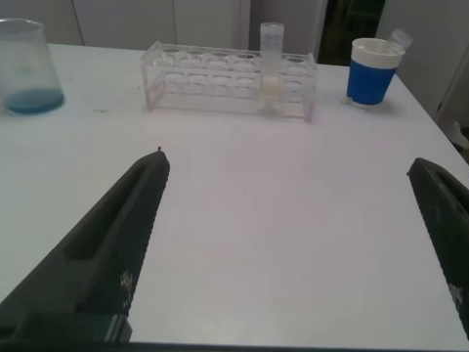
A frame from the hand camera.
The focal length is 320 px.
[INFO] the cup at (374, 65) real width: 6.3 centimetres.
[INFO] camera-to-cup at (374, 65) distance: 45.5 centimetres.
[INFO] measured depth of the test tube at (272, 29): 40.4 centimetres.
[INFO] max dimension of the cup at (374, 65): 10.1 centimetres.
